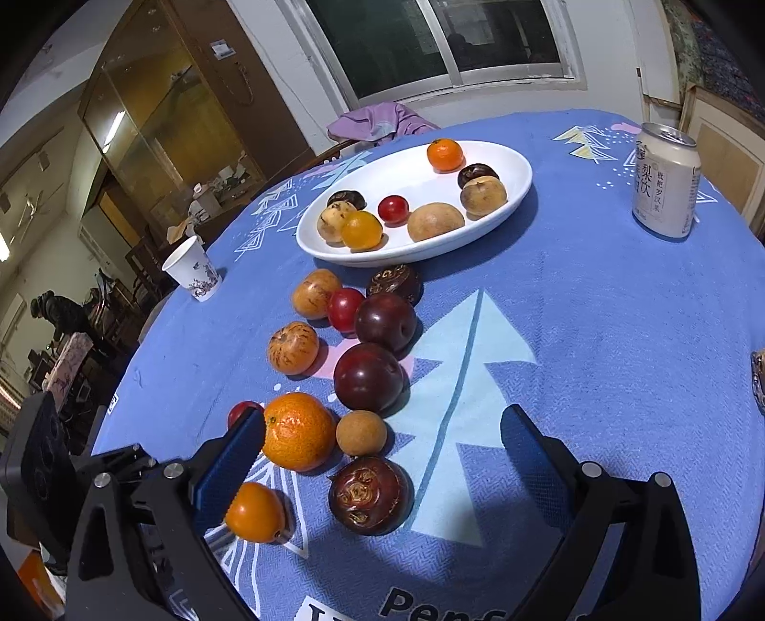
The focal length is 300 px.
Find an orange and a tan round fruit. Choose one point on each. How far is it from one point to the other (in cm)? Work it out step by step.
Orange: pixel (299, 425), depth ≈ 14.5 cm
Tan round fruit: pixel (362, 432), depth ≈ 14.3 cm
Difference across the image ≈ 3.4 cm
Depth difference = 14.5 - 14.3 = 0.2 cm
Total distance = √(difference across the image² + depth difference²) = √(3.4² + 0.2²) = 3.4 cm
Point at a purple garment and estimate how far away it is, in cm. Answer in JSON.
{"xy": [378, 123], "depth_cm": 91.5}
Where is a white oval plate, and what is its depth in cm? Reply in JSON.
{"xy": [405, 173], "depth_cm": 36.1}
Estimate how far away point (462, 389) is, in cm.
16.3
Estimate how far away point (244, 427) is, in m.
0.091
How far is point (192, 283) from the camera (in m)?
0.363
